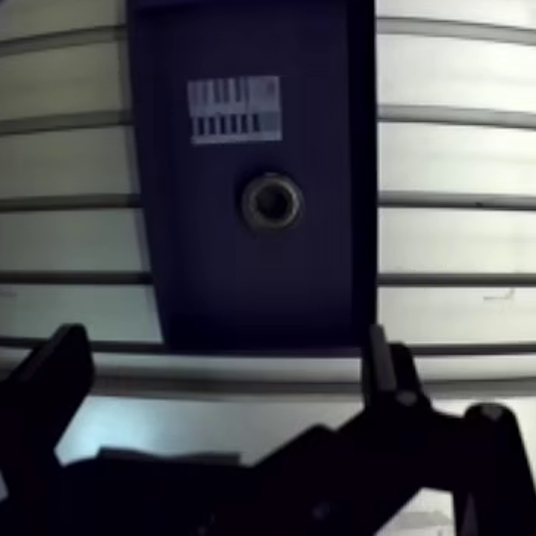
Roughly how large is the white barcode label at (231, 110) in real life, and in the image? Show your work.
Real size ≈ 5.1 cm
Edge pixels: (188, 113), (281, 107)
Size in pixels = √((281 − 188)² + (113 − 107)²) = 93 px
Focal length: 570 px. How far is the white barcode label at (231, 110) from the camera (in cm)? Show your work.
Depth = focal length × real size / size in pixels = 570 × 5.1 / 93 = 31.3 cm
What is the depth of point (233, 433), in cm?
37.4
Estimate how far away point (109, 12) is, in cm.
27.8
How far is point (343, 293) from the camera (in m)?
0.34
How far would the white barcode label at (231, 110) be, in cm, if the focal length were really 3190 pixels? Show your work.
Depth = focal length × real size / size in pixels = 3190 × 5.1 / 93 = 174.9 cm
